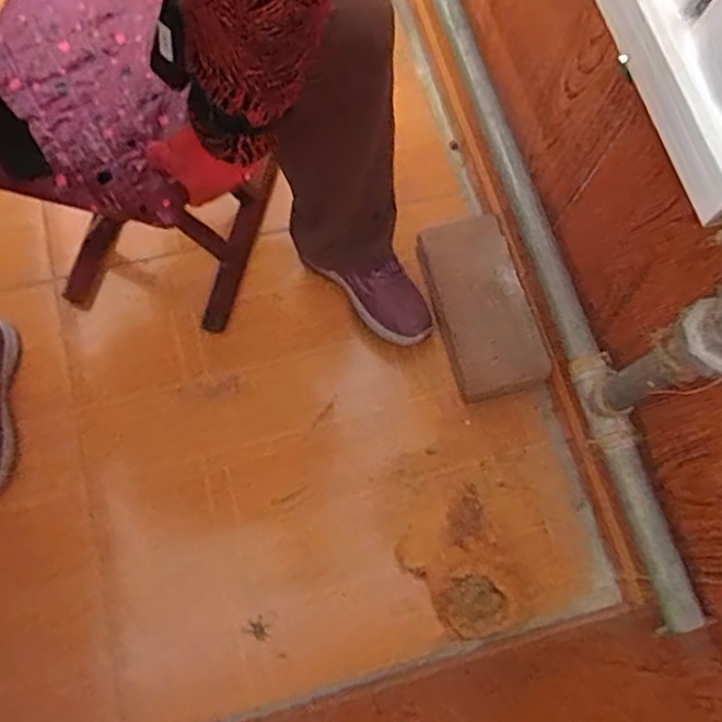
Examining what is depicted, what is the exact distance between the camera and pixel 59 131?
581mm

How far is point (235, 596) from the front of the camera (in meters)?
0.764

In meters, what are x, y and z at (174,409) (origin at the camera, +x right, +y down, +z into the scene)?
(-0.241, 0.063, 0.824)

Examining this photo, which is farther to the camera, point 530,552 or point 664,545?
point 530,552

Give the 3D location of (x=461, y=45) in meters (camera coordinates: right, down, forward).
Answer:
(0.117, -0.370, 0.749)

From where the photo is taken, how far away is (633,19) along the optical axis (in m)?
0.417

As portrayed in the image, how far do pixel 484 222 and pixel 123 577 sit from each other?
25.67 inches

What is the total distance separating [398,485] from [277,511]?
15.6cm

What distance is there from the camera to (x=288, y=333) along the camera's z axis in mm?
874

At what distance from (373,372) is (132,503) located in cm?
34.7

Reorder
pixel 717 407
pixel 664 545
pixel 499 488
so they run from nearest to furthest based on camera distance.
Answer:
pixel 717 407
pixel 664 545
pixel 499 488

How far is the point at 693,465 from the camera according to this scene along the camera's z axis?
580 millimetres

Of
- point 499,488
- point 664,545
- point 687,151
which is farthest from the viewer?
point 499,488

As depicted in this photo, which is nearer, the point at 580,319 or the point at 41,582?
the point at 580,319

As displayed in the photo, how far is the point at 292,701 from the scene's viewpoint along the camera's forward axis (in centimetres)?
72.6

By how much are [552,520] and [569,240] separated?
0.348 m

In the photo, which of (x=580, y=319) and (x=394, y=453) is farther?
(x=394, y=453)

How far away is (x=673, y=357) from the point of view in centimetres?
47.5

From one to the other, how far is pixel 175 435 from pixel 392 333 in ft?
1.005

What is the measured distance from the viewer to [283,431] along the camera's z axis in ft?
2.710

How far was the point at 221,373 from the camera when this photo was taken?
2.778 feet

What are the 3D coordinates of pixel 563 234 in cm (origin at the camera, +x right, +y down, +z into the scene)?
(22.4, -13.9, 70.4)

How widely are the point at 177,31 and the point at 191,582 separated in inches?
23.74
